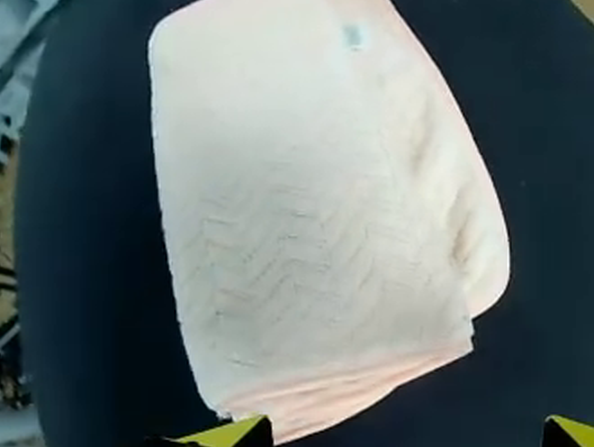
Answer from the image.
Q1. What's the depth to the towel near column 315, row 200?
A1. 23.0 cm.

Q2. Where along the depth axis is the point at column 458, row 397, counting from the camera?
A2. 19.3 cm.

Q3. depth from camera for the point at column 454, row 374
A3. 19.8 cm.

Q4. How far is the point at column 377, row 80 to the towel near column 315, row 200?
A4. 11.1 cm.

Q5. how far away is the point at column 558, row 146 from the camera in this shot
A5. 21.3 cm.

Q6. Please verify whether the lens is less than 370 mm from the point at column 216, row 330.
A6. Yep.

